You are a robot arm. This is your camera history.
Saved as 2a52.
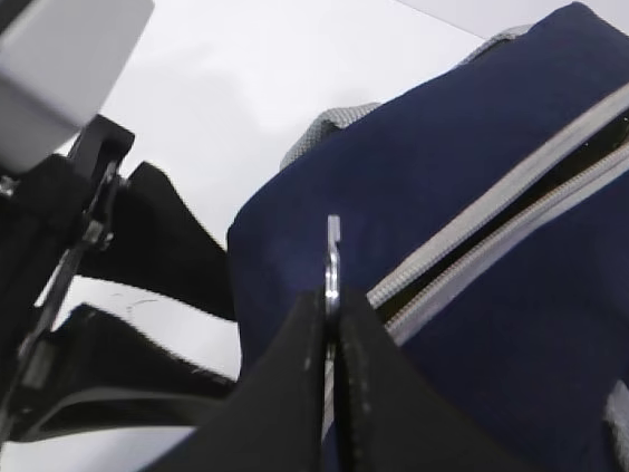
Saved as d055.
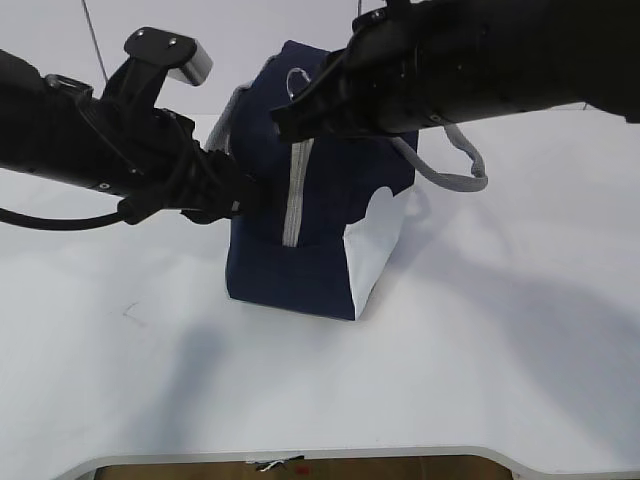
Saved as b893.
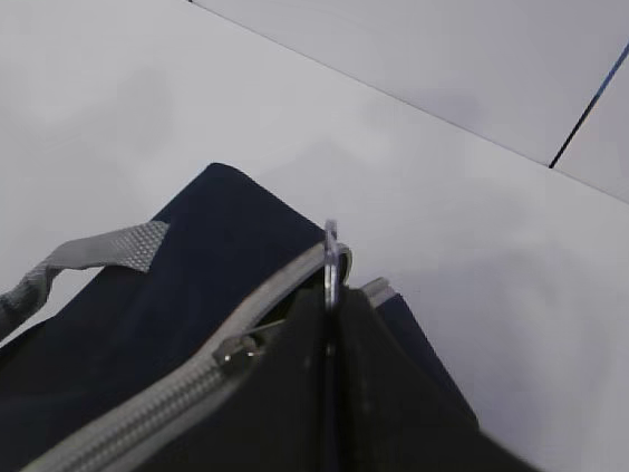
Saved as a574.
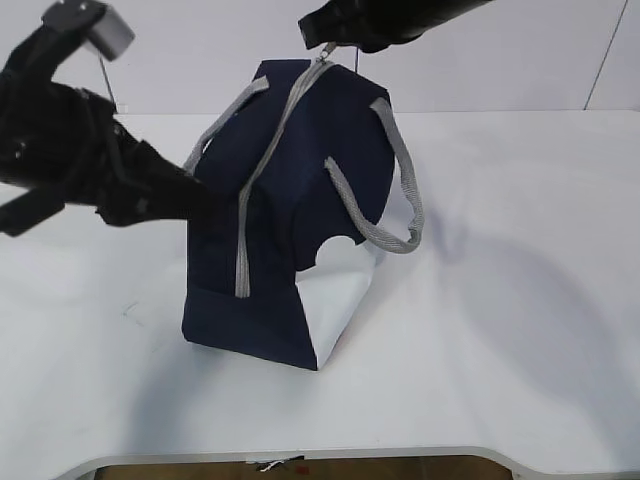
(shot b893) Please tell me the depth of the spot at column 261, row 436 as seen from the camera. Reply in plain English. It's about 2.7 inches away.
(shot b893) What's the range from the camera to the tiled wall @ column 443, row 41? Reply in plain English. That's 16.9 inches.
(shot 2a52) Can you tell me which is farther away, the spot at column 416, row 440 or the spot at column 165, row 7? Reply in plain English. The spot at column 165, row 7, it's more distant.
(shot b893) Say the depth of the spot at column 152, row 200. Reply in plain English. About 17.3 inches from the camera.
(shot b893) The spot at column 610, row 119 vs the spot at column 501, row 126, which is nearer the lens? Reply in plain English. The spot at column 610, row 119 is in front.
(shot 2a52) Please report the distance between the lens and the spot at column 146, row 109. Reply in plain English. Roughly 20.3 inches from the viewpoint.
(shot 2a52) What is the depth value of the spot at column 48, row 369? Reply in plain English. Maybe 6.1 inches.
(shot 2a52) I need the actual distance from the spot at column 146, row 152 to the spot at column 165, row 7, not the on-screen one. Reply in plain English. ~8.8 inches
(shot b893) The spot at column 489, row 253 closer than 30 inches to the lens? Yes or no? yes
